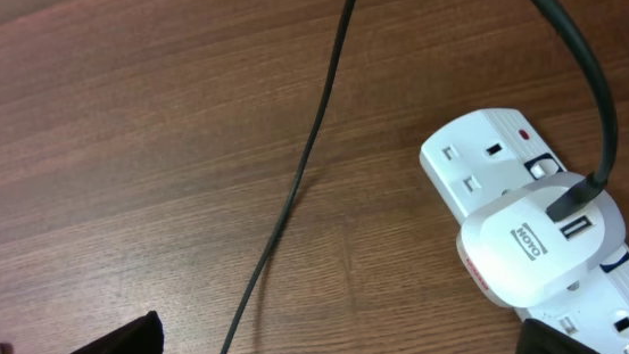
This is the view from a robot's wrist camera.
the white plug adapter at <529, 254> approach depth from fingertips (mm): 67
the white plug adapter at <529, 254> left or right of hand: right
